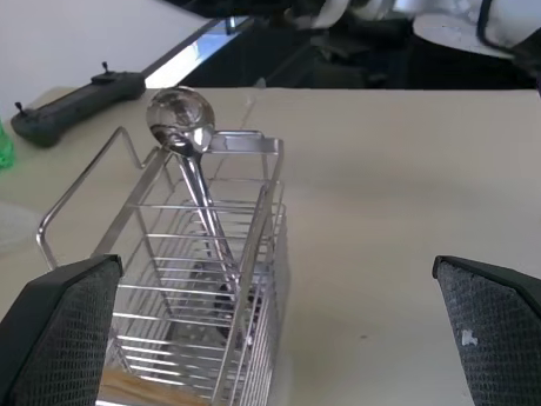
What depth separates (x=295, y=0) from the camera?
22.7cm

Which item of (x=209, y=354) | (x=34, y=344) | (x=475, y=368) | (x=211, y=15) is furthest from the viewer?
(x=209, y=354)

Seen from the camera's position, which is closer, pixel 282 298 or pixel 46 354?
pixel 46 354

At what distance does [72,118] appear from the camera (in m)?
0.670

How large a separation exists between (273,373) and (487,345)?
25.5 centimetres

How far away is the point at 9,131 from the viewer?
68.1cm

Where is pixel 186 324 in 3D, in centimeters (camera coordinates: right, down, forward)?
(-6.2, 8.9, 33.4)

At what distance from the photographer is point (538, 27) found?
261 mm

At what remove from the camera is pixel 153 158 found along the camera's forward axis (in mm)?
295

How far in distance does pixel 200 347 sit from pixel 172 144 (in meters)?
0.143

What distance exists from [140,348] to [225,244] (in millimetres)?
98

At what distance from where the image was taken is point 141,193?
0.274 metres

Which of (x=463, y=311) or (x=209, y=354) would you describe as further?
(x=209, y=354)

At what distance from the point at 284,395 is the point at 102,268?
25.0cm

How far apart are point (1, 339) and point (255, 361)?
210 mm

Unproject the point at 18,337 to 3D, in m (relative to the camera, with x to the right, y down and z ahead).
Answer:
(-0.035, 0.019, 0.061)

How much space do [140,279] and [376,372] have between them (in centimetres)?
18.1

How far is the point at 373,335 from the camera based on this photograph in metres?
0.340

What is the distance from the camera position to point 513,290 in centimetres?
7.7

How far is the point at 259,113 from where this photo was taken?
2.187 feet

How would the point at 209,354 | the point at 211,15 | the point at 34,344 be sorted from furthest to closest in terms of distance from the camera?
1. the point at 209,354
2. the point at 211,15
3. the point at 34,344

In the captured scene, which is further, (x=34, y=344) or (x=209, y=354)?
(x=209, y=354)

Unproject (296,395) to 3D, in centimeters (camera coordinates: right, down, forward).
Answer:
(1.8, 12.9, 30.5)
